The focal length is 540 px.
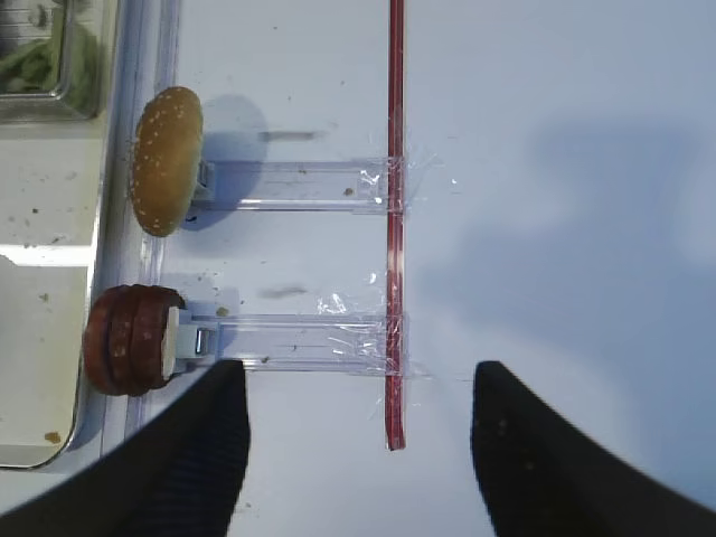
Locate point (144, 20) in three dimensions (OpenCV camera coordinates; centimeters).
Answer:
(-15.9, -17.0, 40.6)

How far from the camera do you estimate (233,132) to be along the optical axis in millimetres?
390

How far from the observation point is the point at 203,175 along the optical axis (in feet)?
1.18

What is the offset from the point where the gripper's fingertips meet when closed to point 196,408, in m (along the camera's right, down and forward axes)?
(-0.028, -0.007, -0.027)

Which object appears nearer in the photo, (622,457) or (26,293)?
(622,457)

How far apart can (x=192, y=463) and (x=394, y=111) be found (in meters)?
0.34

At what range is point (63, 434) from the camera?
0.35 m

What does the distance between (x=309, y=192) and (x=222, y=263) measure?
7.7 cm

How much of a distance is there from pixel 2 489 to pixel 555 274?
38.5 cm

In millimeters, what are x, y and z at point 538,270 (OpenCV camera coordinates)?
(118, 12, 363)

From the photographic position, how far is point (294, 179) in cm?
38.2

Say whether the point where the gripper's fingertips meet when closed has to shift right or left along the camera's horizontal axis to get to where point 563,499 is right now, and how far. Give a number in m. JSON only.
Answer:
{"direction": "right", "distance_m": 0.025}

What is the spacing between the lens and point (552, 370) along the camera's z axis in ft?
1.15

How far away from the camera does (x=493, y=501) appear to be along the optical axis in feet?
0.22

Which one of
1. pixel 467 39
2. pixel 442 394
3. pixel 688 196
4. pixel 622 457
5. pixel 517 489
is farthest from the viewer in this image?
pixel 467 39

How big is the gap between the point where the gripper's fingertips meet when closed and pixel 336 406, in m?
0.24

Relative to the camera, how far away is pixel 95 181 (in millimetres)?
385

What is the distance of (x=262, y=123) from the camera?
39.0 cm

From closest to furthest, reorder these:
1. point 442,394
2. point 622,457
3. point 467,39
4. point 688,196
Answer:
point 442,394
point 622,457
point 688,196
point 467,39

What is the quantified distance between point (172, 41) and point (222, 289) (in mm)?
187

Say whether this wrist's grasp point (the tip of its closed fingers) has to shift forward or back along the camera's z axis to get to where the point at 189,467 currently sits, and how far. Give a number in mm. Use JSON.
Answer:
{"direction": "back", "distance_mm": 42}

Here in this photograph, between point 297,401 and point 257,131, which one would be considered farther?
point 257,131

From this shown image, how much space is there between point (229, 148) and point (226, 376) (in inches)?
12.01

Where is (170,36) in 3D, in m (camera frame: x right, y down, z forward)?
(-0.140, -0.158, 0.404)

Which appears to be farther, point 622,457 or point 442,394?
point 622,457

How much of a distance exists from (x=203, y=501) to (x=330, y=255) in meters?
0.30

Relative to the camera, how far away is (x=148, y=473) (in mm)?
74
